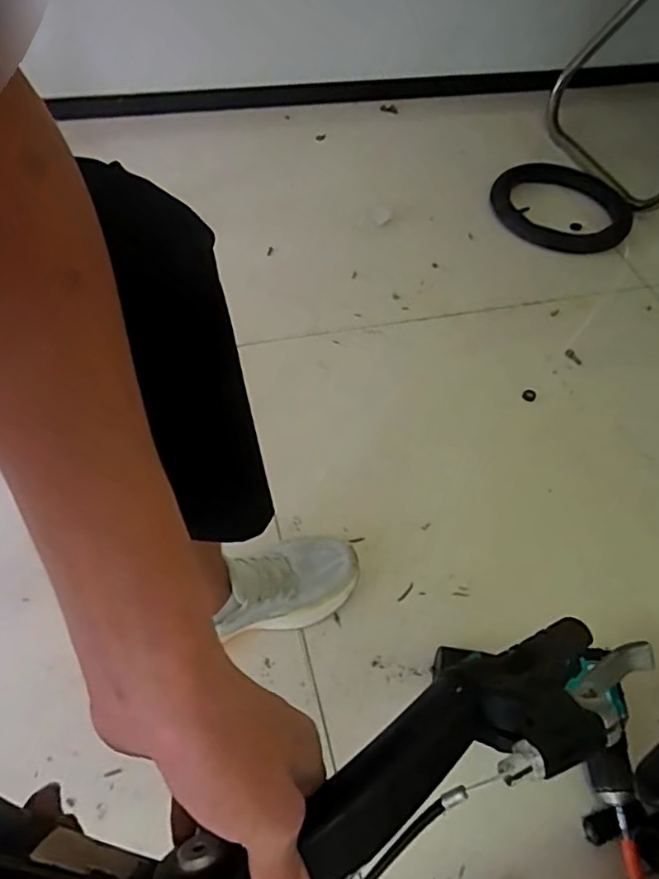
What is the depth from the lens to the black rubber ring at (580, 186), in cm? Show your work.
Edge pixels: (491, 186), (629, 232)
True size across the line of sight ≈ 30.6 cm
Size in pixels = √((629 - 491)² + (232 - 186)²) = 145 px
Focal length ≈ 580 px
Depth = focal length · true size / size in pixels = 580 · 30.6 / 145 = 122.4 cm
